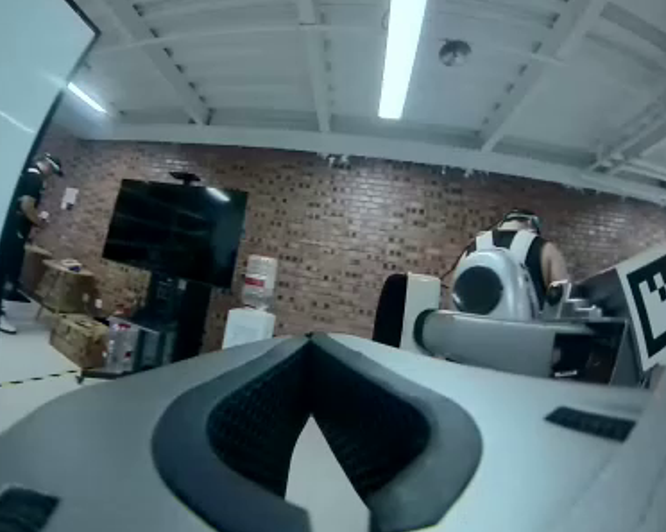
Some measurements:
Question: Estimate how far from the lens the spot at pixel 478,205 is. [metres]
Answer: It's about 2.26 meters away.

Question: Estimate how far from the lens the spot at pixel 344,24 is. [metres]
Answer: It's about 1.31 meters away.

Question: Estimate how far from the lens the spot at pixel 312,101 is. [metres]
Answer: It's about 2.14 meters away.

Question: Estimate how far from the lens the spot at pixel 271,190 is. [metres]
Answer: It's about 2.20 meters away.

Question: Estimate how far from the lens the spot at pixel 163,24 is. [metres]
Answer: It's about 1.23 meters away.

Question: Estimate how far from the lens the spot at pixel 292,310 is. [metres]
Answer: It's about 2.05 meters away.

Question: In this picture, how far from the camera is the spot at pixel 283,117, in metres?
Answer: About 2.36 meters.

